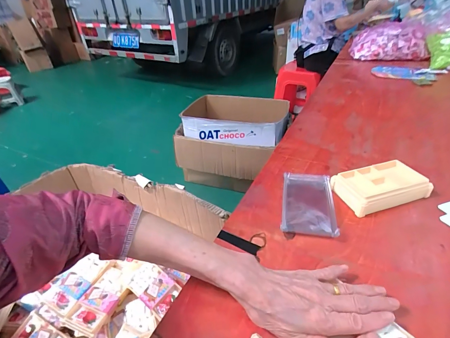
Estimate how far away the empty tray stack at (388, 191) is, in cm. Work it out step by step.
Edges: (342, 199), (423, 175)
Real span ≈ 14.6 cm
Span in the image = √((423 - 342)² + (199 - 175)²) = 84 px
Focal length ≈ 260 px
Depth = focal length × real span / span in the image = 260 × 14.6 / 84 = 45.2 cm
